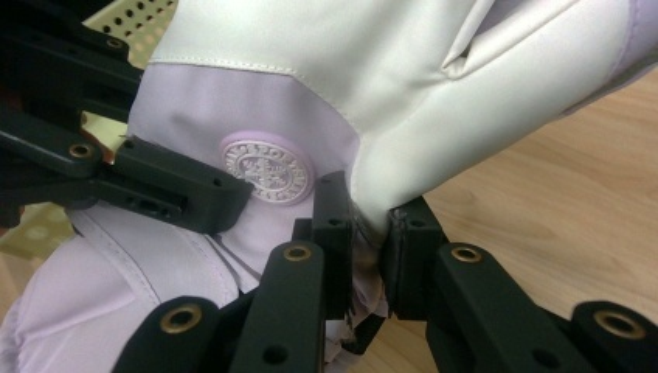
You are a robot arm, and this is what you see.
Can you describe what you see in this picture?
Black gripper fingers are around a white and lilac item with stitched seams and a round embossed badge, above a wood-grain surface, with something yellowish and perforated behind.
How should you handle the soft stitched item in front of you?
Grip it gently and avoid snagging the fabric or seams.
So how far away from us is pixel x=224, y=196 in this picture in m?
Approx. 0.09 metres
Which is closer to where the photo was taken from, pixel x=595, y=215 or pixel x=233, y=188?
Pixel x=233, y=188
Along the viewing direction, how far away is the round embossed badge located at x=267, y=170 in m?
Approx. 0.10 metres
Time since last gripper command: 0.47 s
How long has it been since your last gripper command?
0.47 s
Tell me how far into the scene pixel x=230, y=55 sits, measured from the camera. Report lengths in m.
Approx. 0.08 metres
